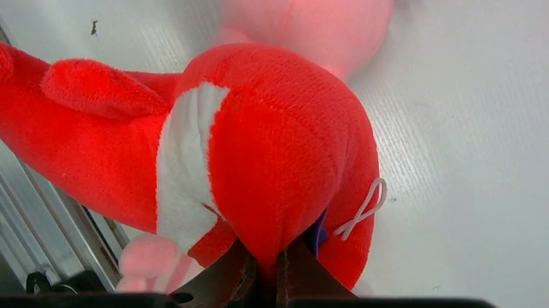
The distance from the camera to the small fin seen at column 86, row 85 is 132 millimetres.
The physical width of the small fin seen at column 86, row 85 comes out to 18 millimetres.
